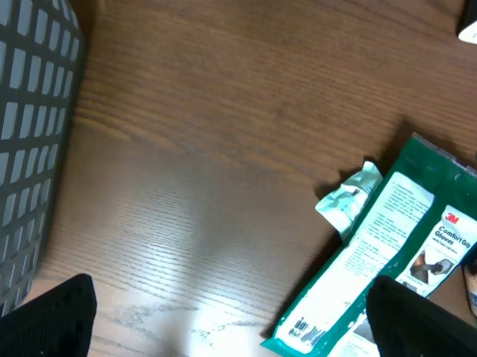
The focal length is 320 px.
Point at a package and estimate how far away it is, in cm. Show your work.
Pixel: (340, 206)
Edge pixels: (330, 222), (381, 176)
Size in pixels = sqrt((381 - 330)^2 + (222 - 176)^2) = 69 px
Real size: about 7.6 cm
Depth = focal length * real size / size in pixels = 320 * 7.6 / 69 = 35.2 cm
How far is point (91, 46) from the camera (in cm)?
35.5
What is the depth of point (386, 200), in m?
0.34
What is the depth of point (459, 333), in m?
0.06
